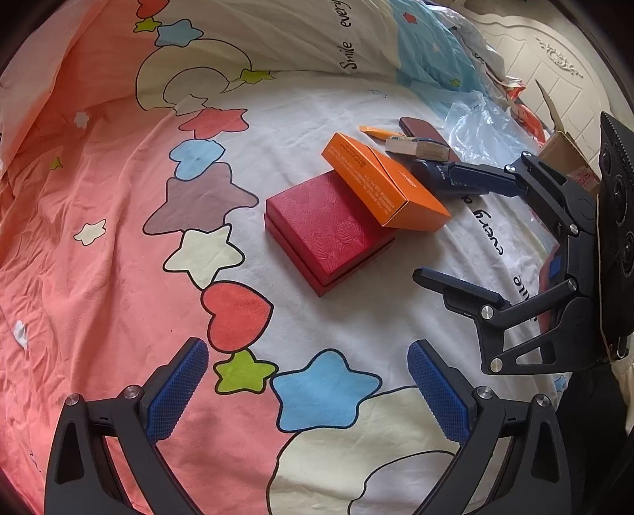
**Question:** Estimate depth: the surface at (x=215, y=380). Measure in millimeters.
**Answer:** 133 mm

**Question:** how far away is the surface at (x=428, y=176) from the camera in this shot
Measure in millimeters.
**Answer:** 193 mm

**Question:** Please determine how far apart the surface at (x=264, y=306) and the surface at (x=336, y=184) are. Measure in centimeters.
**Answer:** 9.7 cm

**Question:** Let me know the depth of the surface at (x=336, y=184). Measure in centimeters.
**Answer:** 16.2 cm

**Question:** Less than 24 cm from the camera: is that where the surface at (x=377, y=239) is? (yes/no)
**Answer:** yes

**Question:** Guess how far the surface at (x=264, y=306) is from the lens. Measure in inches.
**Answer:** 6.2 in

